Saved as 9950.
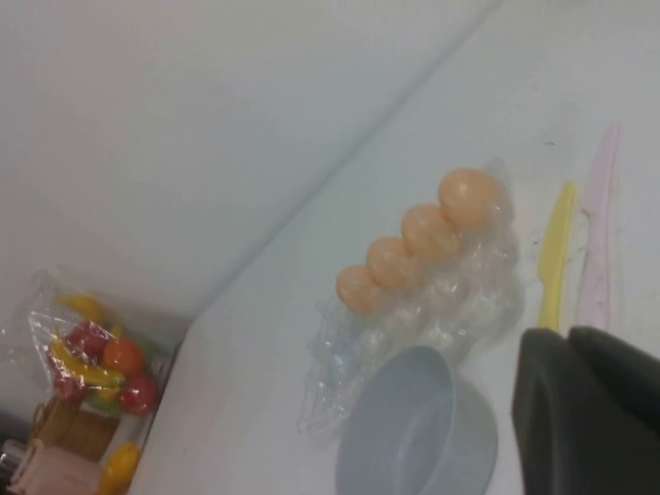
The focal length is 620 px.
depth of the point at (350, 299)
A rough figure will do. 55 cm
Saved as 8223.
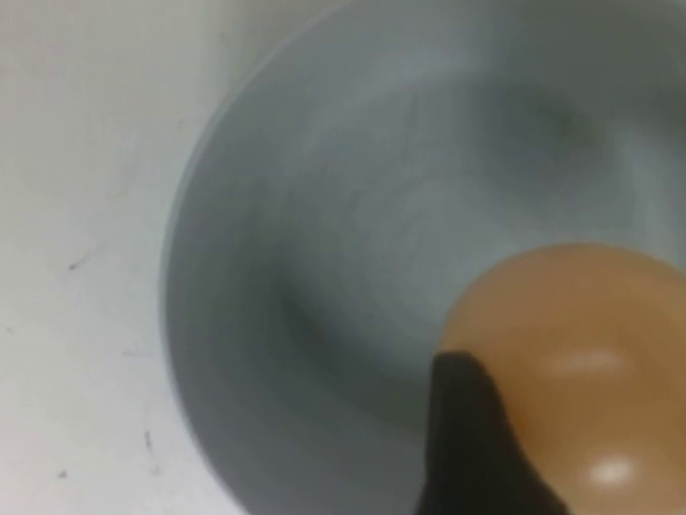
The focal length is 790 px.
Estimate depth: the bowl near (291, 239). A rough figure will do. 19 cm
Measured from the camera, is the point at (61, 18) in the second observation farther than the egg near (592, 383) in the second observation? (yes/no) yes
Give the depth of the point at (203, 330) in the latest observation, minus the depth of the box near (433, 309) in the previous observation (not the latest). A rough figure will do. -31 cm
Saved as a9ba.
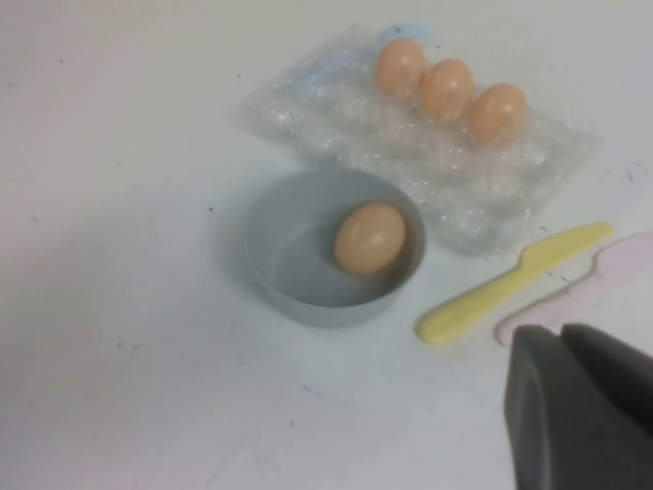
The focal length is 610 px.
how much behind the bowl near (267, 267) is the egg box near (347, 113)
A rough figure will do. 9 cm
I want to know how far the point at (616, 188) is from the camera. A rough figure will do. 48 cm
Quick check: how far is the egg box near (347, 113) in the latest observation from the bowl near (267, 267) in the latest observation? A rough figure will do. 17 cm
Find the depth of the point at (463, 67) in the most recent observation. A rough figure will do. 48 cm
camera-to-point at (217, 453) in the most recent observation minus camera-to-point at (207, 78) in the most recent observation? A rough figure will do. -22 cm
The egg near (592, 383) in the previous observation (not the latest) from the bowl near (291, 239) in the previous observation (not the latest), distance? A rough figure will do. 9 cm
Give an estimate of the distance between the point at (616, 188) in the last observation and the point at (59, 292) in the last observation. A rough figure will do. 42 cm
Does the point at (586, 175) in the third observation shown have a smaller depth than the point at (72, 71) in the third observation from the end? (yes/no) yes
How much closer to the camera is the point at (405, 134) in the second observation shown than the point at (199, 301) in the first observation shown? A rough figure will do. 95 cm
